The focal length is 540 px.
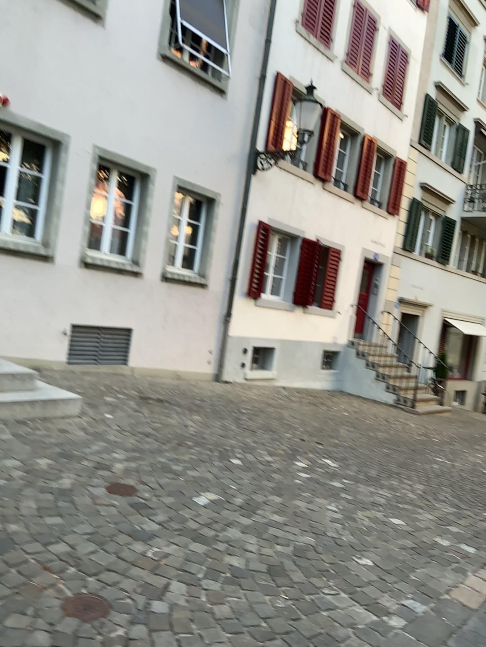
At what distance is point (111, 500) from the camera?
3.09 meters

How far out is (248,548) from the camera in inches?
112

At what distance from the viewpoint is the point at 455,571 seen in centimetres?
313

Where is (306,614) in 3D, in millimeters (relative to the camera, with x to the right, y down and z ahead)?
(278, 1290, 2344)

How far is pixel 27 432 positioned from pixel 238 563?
2.03 meters

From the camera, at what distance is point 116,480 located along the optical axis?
11.2 ft

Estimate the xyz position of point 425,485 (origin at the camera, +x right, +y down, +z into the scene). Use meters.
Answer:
(1.64, 1.52, 4.86)

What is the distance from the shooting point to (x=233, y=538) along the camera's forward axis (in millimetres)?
2926

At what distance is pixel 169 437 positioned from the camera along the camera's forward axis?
15.5ft

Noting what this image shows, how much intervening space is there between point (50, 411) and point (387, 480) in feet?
9.74

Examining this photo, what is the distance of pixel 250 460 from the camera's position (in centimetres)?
455

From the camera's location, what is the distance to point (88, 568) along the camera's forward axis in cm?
234

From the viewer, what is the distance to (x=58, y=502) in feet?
9.52

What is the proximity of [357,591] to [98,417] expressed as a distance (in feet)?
9.50

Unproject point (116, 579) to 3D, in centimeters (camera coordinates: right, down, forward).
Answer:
(-53, 112, 230)
